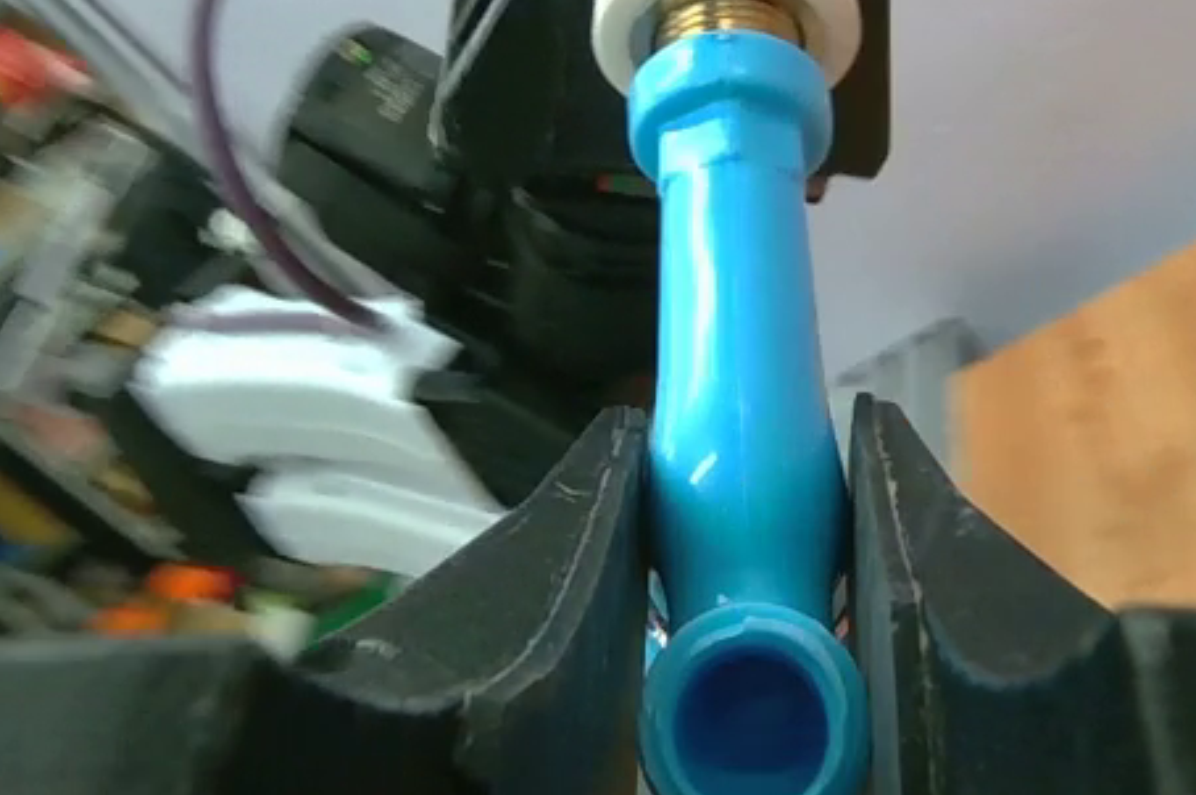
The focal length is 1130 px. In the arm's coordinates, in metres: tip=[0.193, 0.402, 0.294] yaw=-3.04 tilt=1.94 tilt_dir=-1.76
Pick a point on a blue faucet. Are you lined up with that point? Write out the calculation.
Blue faucet: pixel (728, 280)
Spot straight below the gripper: below the picture
Error right in the picture ≈ 0.017 m
Error up in the picture ≈ -0.008 m (measured parallel to the ground, though from here the point appears above the landing spot)
Picture right, in the arm's axes = (cos(yaw), sin(yaw)) = (cos(-3.04), sin(-3.04)) = (-0.995, -0.101)
Picture up, in the arm's axes = (-sin(yaw), cos(yaw)) = (0.101, -0.995)
Move = error right × picture right + error up × picture up = 0.017 × (-0.995, -0.101) + (-0.008) × (0.101, -0.995) = (-0.018, 0.006) m
Goal = tip + move = (0.193, 0.402) + (-0.018, 0.006) = (0.175, 0.408) m
Length of the move = √((-0.018)² + 0.006²) = 0.019 m
Lined up (within 0.02 m)? 0.019 < 0.02, so yes
